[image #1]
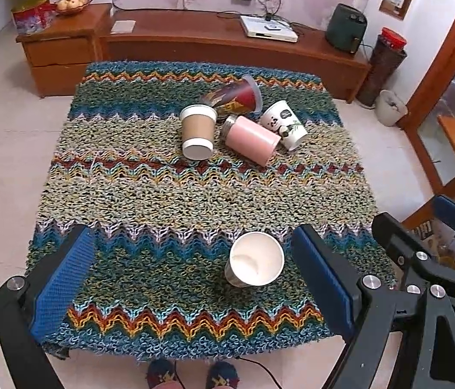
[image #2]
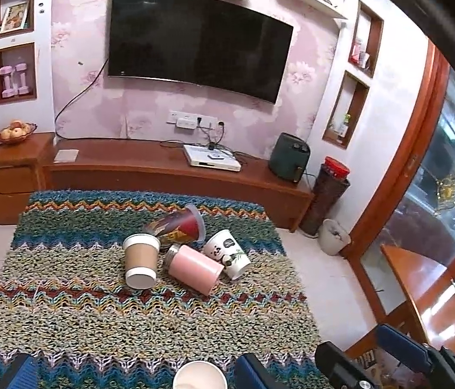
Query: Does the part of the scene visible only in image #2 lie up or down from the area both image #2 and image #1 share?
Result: up
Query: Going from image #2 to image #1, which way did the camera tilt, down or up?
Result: down
